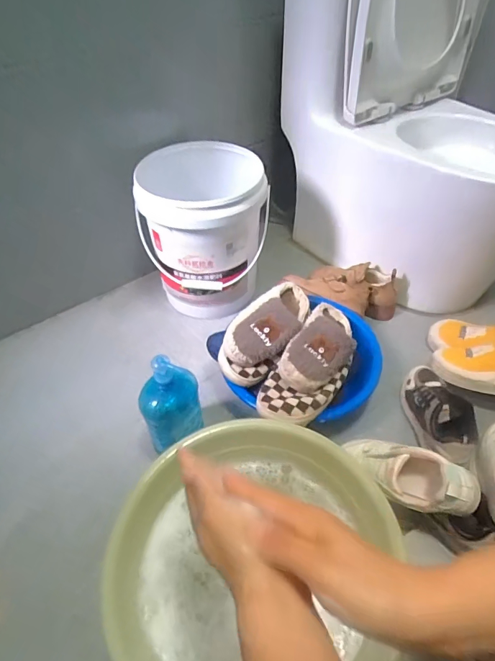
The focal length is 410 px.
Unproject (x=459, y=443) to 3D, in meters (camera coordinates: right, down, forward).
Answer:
(0.382, 0.204, 0.736)

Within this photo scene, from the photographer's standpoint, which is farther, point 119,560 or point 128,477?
point 128,477

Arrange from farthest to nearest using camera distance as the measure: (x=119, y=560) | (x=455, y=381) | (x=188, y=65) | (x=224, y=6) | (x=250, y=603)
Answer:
1. (x=188, y=65)
2. (x=224, y=6)
3. (x=455, y=381)
4. (x=119, y=560)
5. (x=250, y=603)

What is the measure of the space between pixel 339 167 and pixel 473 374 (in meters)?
0.579

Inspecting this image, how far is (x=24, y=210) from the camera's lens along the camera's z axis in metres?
1.033

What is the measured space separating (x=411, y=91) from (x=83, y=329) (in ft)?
3.229

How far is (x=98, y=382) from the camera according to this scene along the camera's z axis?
3.131 ft

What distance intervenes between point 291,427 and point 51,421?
1.738 feet

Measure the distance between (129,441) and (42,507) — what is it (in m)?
0.194

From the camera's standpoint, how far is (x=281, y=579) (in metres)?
0.263

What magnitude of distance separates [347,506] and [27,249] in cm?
98.8

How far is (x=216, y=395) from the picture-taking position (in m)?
0.920

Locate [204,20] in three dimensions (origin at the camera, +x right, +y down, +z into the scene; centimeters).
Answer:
(-11.2, -81.1, 106.9)

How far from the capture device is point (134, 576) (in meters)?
0.554

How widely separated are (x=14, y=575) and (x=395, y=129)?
1197 mm

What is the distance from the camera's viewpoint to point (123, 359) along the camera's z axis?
39.03 inches

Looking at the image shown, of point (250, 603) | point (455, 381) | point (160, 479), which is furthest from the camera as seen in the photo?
point (455, 381)

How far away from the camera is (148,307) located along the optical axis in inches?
42.39

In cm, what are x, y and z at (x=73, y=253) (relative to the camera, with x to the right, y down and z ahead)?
(-47.9, -21.1, 112.6)

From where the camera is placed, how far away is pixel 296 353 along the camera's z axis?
2.528 ft

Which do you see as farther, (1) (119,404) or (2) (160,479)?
(1) (119,404)

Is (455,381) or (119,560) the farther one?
(455,381)

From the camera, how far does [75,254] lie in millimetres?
1130
